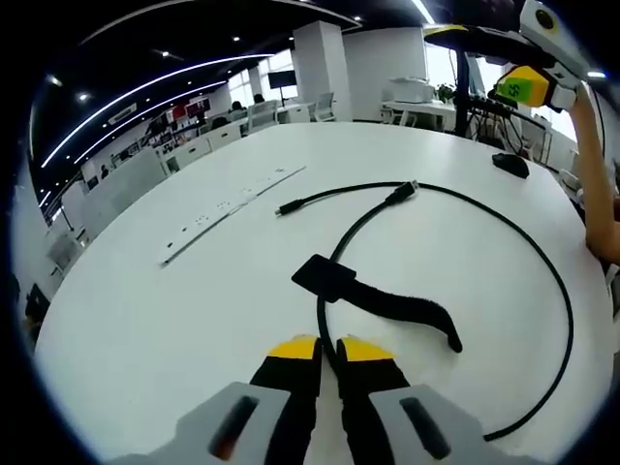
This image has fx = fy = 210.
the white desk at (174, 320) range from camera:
0.145 m.
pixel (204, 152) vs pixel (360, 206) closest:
Pixel (360, 206).
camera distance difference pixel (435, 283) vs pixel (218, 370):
0.035 m.
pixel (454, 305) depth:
0.127 m.
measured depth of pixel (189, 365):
0.112 m.
